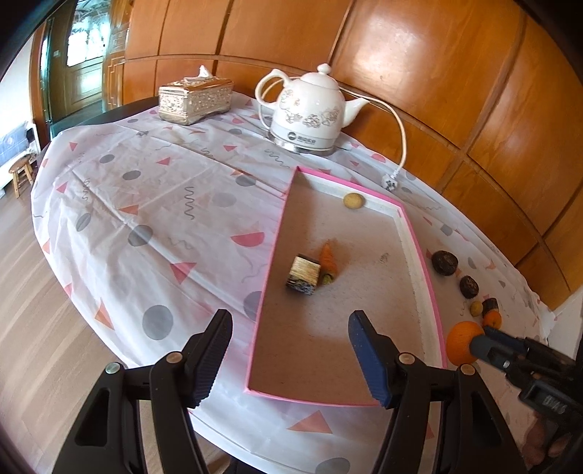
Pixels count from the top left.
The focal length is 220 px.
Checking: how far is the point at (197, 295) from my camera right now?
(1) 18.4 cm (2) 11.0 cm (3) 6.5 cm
1
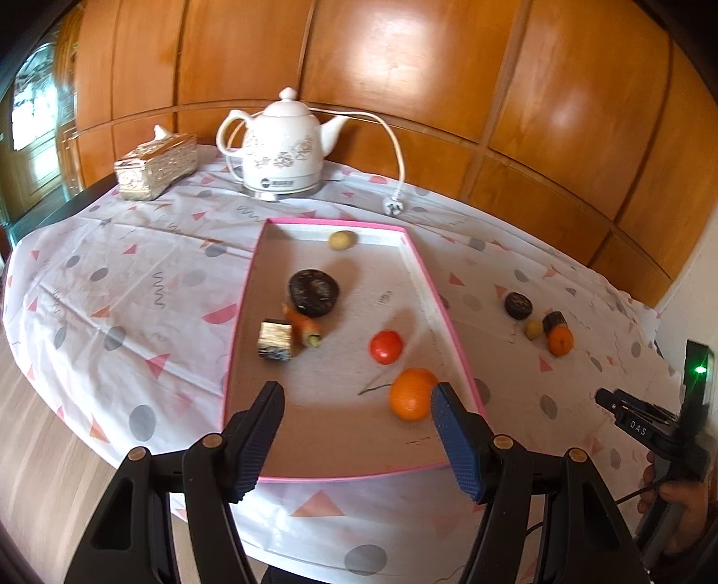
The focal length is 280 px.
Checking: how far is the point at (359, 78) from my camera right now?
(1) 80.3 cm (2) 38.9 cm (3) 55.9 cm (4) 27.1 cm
2
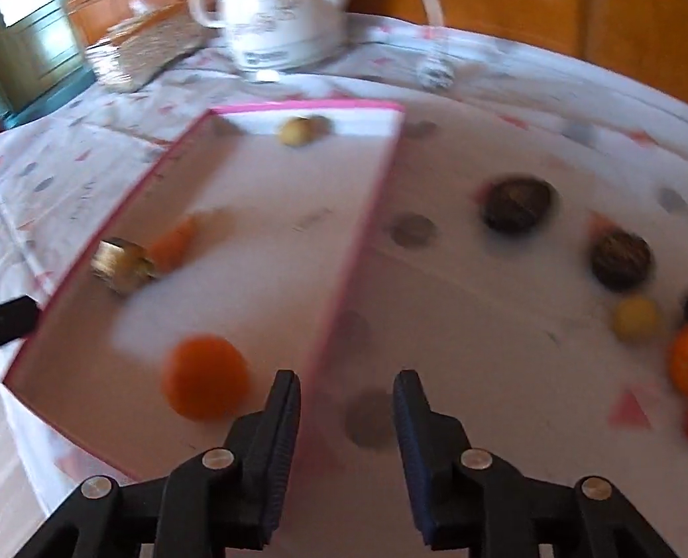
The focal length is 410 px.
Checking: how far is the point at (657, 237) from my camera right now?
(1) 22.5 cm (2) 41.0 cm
1
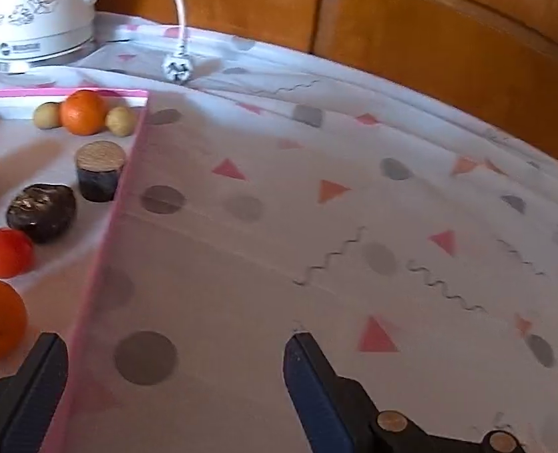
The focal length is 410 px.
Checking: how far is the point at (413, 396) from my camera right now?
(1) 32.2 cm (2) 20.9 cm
2
